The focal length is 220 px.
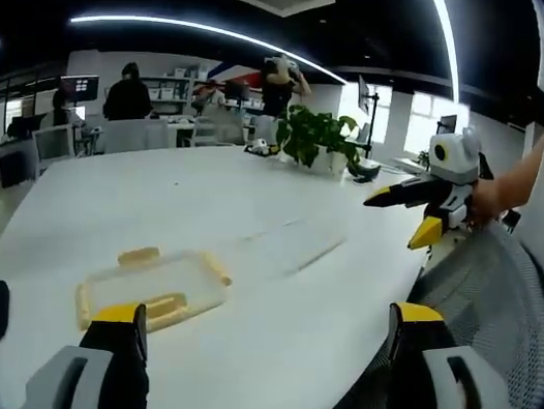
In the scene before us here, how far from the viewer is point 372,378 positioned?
15.2 centimetres

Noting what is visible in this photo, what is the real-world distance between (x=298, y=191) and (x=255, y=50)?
5500 millimetres

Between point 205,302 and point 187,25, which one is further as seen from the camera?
point 187,25

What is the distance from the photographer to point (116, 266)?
24.4 cm

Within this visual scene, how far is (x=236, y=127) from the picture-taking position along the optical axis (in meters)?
2.480

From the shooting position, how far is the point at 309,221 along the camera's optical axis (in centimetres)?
48.2

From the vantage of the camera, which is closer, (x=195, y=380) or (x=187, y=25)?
(x=195, y=380)

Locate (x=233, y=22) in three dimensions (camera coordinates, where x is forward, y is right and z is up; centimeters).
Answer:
(342.7, -86.2, 388.3)

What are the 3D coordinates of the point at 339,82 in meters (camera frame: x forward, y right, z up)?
(5.494, 1.962, 3.580)

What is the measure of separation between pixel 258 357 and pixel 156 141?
148.2 cm

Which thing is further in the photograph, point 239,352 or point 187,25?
point 187,25

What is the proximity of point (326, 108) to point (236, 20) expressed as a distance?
11.993 ft

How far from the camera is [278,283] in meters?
0.283

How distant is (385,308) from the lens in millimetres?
249

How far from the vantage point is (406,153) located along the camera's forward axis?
4696mm

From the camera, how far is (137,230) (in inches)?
13.30

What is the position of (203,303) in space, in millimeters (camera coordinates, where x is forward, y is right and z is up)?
(228, -80, -115)

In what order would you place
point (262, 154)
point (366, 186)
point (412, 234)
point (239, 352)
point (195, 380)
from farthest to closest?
point (262, 154)
point (366, 186)
point (412, 234)
point (239, 352)
point (195, 380)

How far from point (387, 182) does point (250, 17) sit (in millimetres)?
4498

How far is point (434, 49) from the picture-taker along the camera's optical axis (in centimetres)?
276.8

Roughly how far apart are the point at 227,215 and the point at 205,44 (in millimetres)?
5814

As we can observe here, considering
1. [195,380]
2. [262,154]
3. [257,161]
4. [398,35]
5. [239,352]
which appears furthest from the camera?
[398,35]

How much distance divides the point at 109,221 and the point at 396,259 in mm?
568
